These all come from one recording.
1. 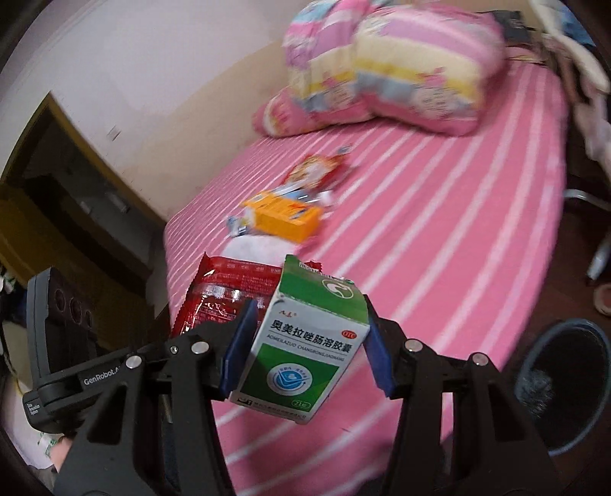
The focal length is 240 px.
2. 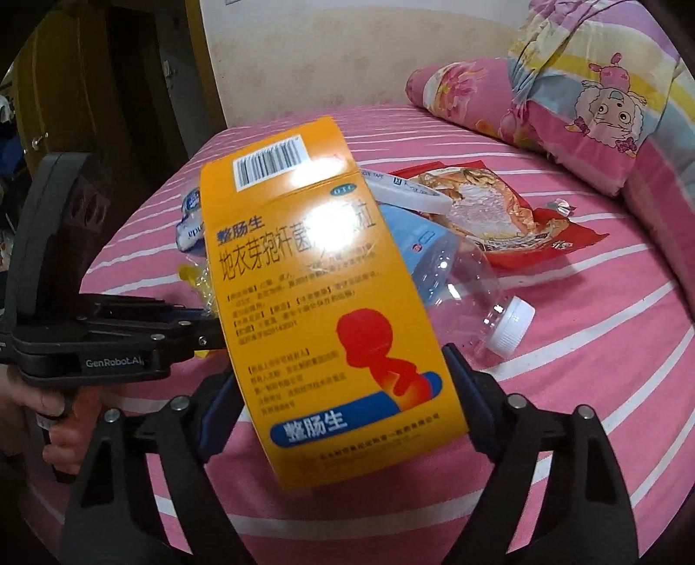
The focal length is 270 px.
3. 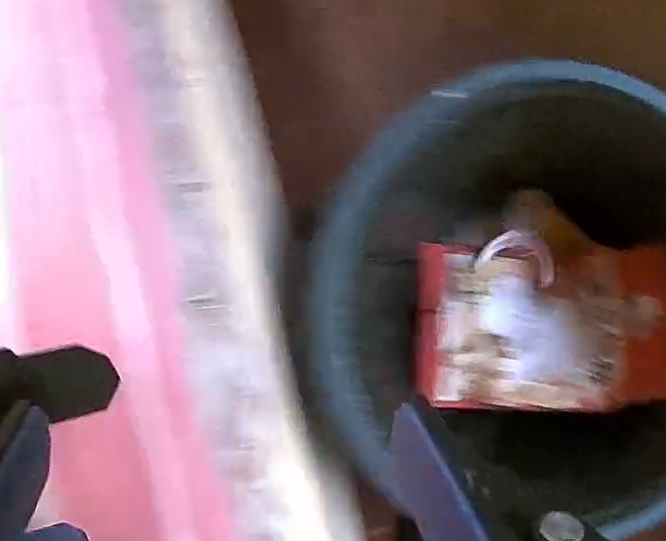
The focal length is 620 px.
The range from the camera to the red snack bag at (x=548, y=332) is 45.6 cm.
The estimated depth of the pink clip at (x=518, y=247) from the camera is 48.4 cm.
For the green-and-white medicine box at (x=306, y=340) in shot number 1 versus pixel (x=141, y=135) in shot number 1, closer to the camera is the green-and-white medicine box at (x=306, y=340) in shot number 1.
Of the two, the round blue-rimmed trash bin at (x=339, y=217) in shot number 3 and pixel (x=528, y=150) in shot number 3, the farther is pixel (x=528, y=150) in shot number 3.
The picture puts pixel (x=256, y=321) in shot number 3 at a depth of 41.9 cm.
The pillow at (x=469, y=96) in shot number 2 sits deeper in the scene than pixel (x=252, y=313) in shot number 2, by 36.7 cm.
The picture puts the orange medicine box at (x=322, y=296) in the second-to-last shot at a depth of 8.6 cm.
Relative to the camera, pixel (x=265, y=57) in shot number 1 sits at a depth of 139.5 cm.
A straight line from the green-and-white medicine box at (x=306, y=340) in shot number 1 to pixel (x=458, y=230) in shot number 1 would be 31.0 cm long.
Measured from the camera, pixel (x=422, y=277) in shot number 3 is 48.2 cm away.
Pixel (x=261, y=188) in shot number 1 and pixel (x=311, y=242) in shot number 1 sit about 37.1 cm from each other.
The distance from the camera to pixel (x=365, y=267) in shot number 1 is 34.9 cm.
